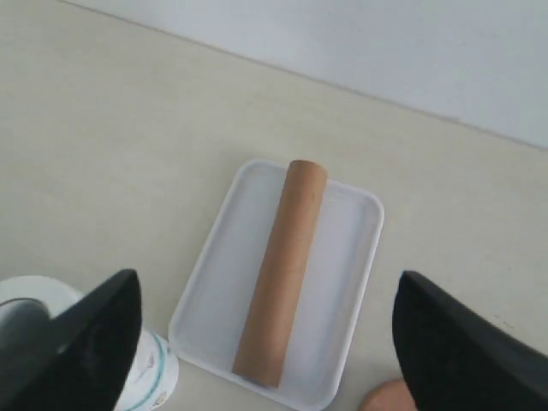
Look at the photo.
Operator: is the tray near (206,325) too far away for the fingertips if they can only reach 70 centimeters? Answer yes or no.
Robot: No
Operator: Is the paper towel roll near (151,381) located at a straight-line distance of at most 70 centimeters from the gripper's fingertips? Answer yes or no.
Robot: Yes
